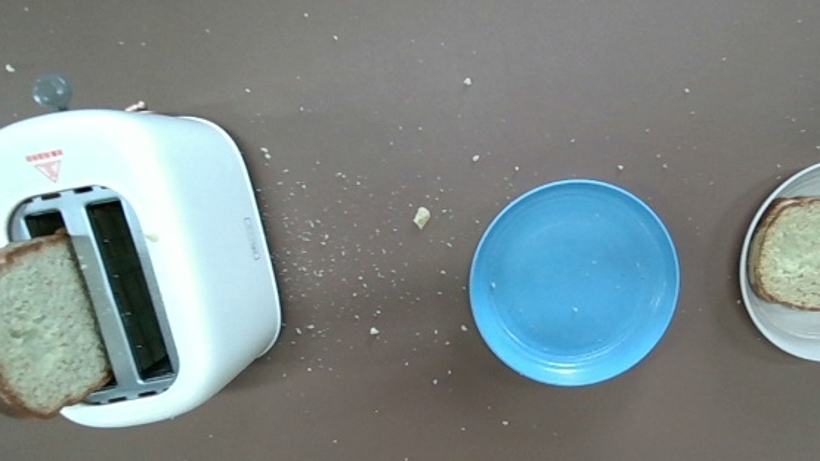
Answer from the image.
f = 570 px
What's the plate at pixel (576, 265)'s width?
7.8 in

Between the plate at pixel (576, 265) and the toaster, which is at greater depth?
the plate

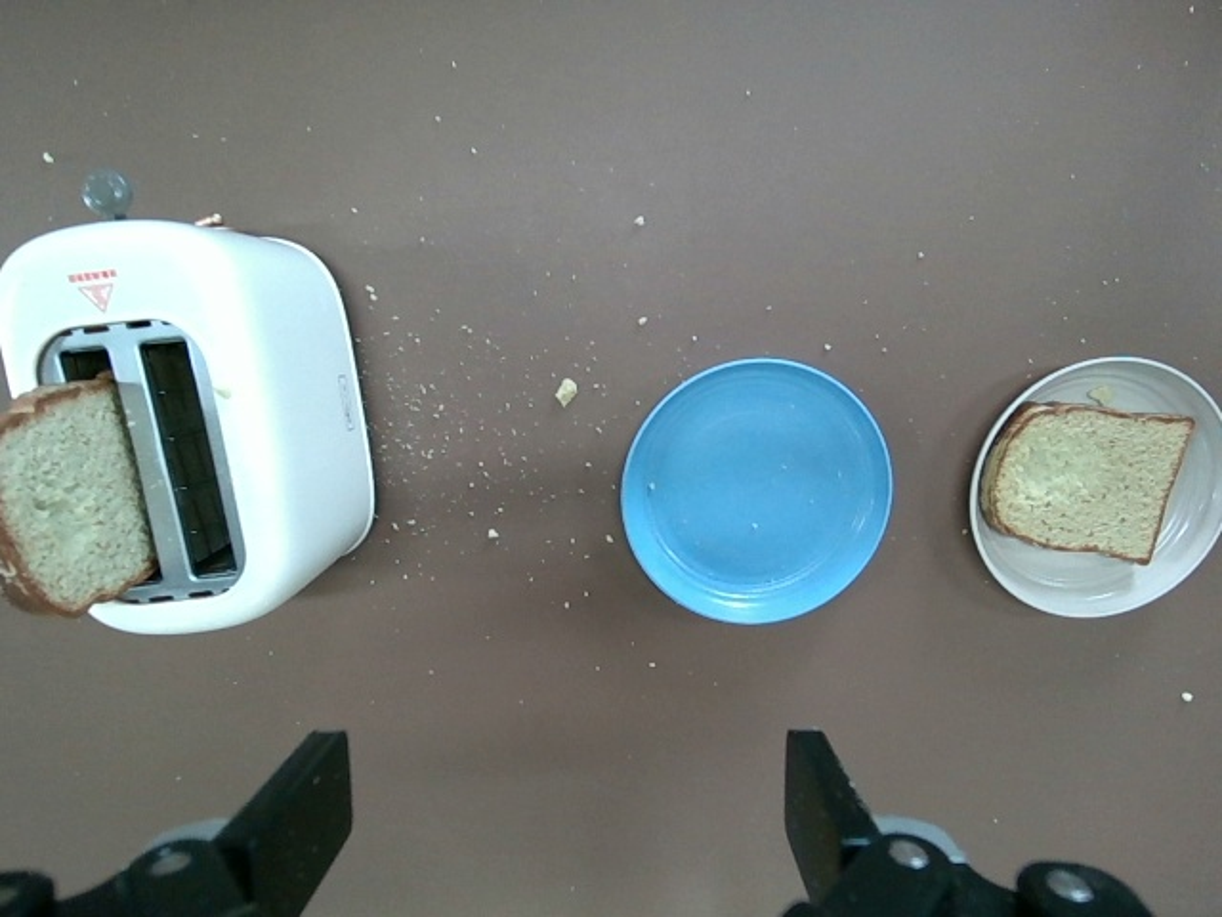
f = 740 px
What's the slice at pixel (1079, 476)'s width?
5.6 in

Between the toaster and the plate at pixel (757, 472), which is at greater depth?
the plate

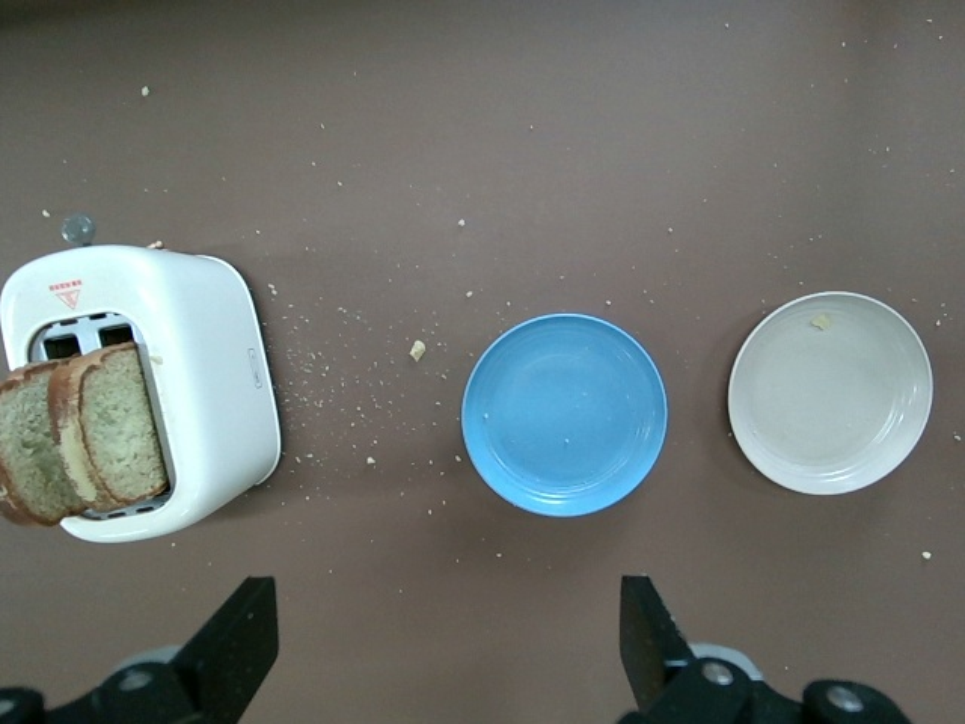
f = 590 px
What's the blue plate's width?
7.8 in

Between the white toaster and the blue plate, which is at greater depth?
the blue plate

